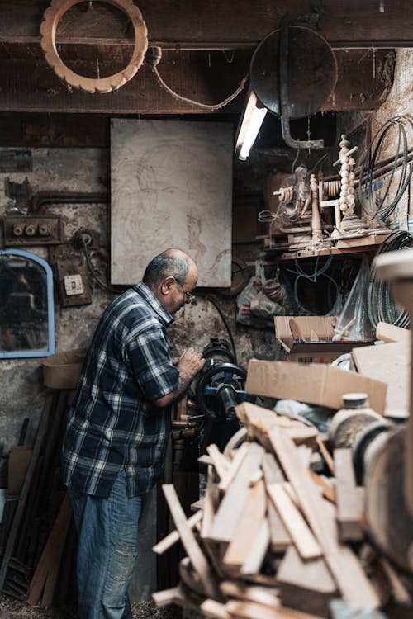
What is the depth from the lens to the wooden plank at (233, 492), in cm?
162.8
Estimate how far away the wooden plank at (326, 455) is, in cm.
188.0
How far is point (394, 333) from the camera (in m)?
2.684
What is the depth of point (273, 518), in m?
1.527
